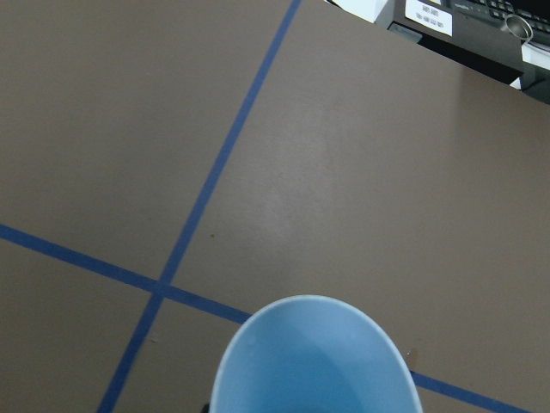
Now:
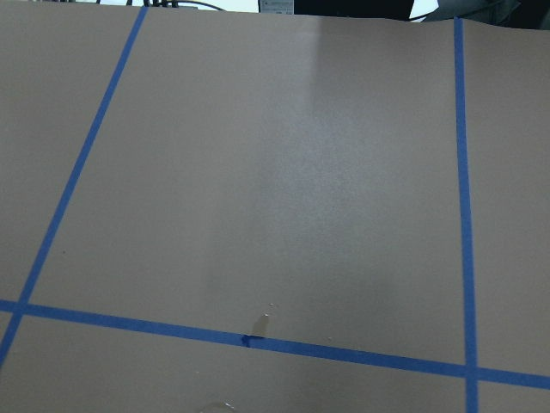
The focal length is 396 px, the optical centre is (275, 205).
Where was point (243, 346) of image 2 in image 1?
hidden
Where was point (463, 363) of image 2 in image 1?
out of view
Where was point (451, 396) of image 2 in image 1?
out of view
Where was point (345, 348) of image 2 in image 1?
[484, 396]
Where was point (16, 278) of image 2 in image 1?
[158, 253]
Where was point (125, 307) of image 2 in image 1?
hidden
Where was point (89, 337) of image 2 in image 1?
hidden
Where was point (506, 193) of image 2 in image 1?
out of view
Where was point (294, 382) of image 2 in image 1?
out of view
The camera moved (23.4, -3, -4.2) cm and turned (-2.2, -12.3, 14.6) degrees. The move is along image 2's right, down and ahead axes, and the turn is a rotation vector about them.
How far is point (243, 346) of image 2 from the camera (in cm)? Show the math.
Match in image 1: hidden, so can't triangulate
Depth by eye ≈ 35.4 cm
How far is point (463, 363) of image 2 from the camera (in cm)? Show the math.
Match in image 1: out of view, so can't triangulate
Depth by eye ≈ 34.6 cm
